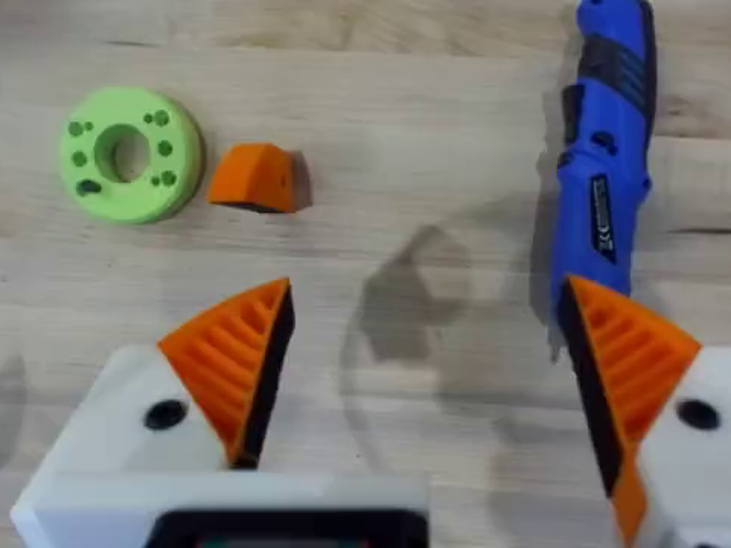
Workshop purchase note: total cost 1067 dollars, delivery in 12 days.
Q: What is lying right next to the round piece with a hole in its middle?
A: A small orange block is lying next to it.
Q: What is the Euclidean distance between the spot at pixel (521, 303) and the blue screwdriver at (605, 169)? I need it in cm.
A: around 10.1 cm
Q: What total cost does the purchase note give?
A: The note gives a total cost of 1067 dollars.
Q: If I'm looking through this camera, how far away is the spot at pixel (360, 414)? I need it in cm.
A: around 37.7 cm
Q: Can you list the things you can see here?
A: I can see a green ring with holes, a small orange block, a blue handheld tool and two orange and white gripper fingers on a wooden surface.
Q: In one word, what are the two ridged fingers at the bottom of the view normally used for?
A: Gripping
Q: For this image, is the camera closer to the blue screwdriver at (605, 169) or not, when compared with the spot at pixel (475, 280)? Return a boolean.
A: true
